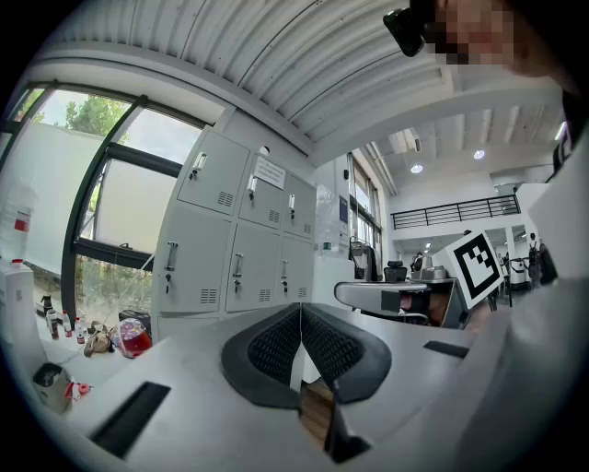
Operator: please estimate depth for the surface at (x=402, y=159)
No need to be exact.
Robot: Looks like 414 cm.
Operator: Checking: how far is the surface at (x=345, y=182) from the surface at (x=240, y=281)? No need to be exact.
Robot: Roughly 271 cm.
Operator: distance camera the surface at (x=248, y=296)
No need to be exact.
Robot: 64 cm or so.
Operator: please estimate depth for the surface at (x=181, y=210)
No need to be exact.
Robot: It's about 47 cm away.
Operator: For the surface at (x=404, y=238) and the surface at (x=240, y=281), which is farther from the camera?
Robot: The surface at (x=404, y=238), it's more distant.
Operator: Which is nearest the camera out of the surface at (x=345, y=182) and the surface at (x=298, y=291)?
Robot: The surface at (x=298, y=291) is nearer.
